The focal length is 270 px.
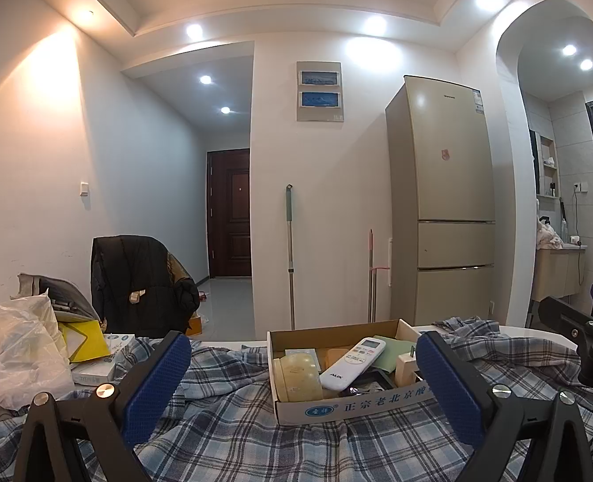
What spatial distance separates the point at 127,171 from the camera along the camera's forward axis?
2123 millimetres

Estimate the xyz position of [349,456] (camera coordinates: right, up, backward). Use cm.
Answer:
(4.9, -20.3, -19.3)

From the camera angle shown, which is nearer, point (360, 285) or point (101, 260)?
point (101, 260)

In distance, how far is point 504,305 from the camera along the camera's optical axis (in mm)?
1383

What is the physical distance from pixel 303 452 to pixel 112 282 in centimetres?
141.2

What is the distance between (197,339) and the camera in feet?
6.801

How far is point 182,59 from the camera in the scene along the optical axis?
1.814 m

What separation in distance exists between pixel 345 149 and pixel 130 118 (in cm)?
201.7

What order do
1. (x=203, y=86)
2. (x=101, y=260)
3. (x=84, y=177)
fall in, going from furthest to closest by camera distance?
(x=203, y=86)
(x=84, y=177)
(x=101, y=260)

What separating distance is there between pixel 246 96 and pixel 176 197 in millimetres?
1542

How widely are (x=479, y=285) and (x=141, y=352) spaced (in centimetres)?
157.9

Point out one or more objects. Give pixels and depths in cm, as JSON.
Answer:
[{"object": "white remote control", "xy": [350, 363], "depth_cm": 32.6}, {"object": "blue plaid cloth", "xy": [282, 464], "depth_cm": 19.2}, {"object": "black jacket", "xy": [137, 286], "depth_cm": 128.0}, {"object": "shallow cardboard box", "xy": [349, 409], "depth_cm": 25.4}, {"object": "fridge", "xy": [446, 203], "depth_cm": 124.5}, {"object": "white plug adapter", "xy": [406, 368], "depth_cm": 29.9}]

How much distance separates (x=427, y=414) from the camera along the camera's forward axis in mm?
247

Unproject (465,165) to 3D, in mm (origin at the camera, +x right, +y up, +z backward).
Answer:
(906, 418, -1221)

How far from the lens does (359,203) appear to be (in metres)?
1.743

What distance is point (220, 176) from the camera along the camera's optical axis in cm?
434.2

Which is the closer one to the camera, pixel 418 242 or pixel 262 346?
pixel 262 346

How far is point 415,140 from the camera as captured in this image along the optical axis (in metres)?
1.233
